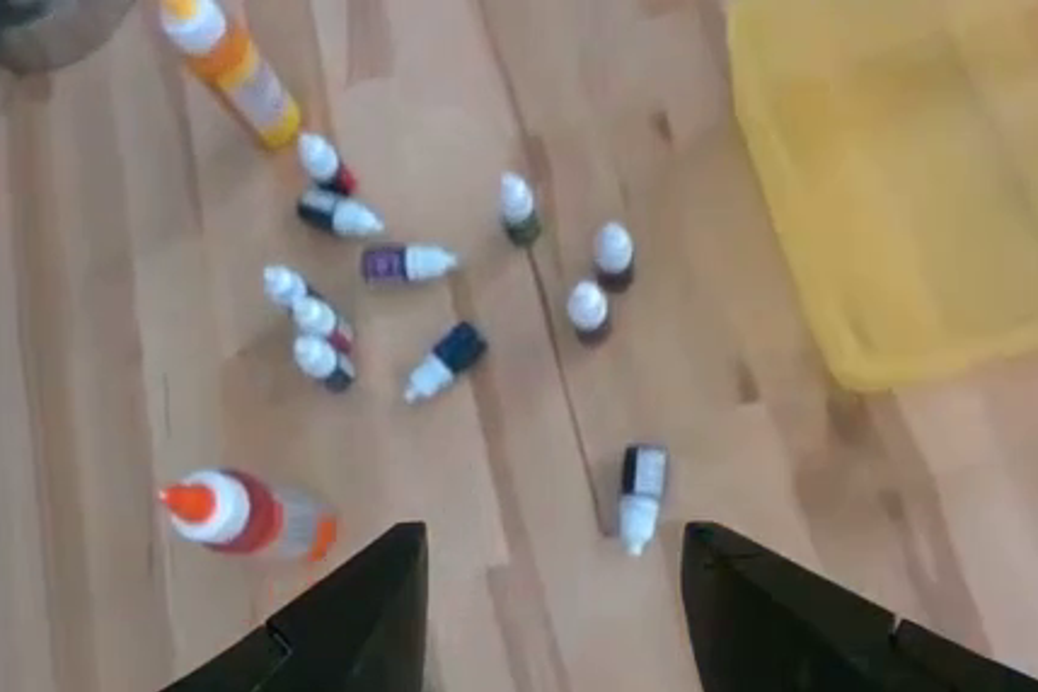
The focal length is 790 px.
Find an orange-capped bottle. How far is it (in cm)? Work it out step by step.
Pixel: (240, 516)
Opposite edges: (243, 553), (254, 477)
Span in pixels = sqrt((254 - 243)^2 + (553 - 477)^2) = 77 px
Actual span: about 3.1 cm
Distance from the camera = focal length * actual span / span in pixels = 790 * 3.1 / 77 = 31.8 cm
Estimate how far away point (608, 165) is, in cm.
40.8
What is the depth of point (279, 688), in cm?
6.2
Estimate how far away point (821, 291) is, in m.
0.371
